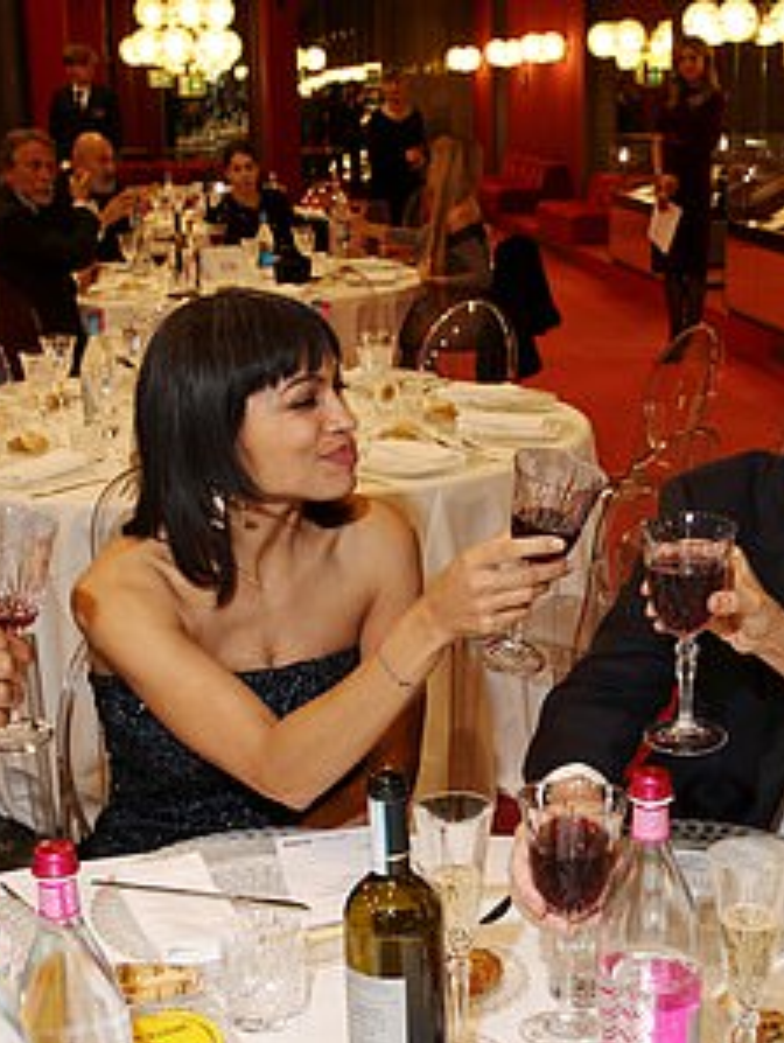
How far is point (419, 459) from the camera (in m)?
4.65
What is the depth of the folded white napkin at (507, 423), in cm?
516.4
